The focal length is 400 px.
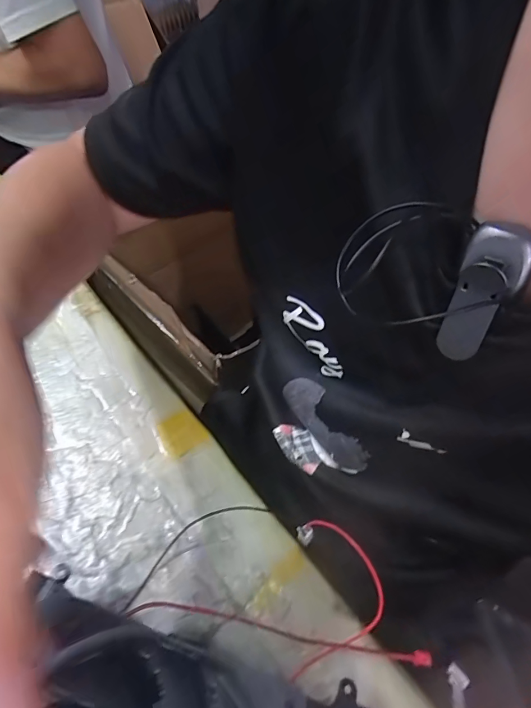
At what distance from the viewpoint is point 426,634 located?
427 millimetres

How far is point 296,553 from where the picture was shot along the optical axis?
0.934 feet

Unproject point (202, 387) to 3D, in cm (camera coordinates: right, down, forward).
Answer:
(-11.2, 5.9, 72.4)

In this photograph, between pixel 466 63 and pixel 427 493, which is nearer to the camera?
pixel 466 63

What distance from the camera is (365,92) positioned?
0.19 metres

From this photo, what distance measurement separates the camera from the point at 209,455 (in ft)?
1.05

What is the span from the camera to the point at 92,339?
0.38 m

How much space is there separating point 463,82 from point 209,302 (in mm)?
1071

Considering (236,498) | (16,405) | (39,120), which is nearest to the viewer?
(16,405)

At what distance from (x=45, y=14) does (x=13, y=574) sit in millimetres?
737

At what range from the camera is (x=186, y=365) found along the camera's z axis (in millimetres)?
731

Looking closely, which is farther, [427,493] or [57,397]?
[57,397]

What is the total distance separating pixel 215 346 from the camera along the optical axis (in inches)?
50.45

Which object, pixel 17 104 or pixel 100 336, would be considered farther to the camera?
pixel 17 104

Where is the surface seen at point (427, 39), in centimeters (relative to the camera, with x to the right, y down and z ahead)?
(7.1, -13.7, 17.4)

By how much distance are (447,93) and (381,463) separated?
8.08 inches

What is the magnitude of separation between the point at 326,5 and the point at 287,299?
0.512ft

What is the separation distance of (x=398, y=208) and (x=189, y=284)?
3.257ft

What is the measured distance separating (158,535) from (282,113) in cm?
28.4

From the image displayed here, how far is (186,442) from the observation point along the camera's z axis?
1.070 feet

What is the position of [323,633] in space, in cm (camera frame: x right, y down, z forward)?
(3.6, 17.4, 25.4)

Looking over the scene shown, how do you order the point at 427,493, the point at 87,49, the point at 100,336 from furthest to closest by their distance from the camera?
the point at 87,49, the point at 100,336, the point at 427,493

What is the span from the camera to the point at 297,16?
0.651 feet
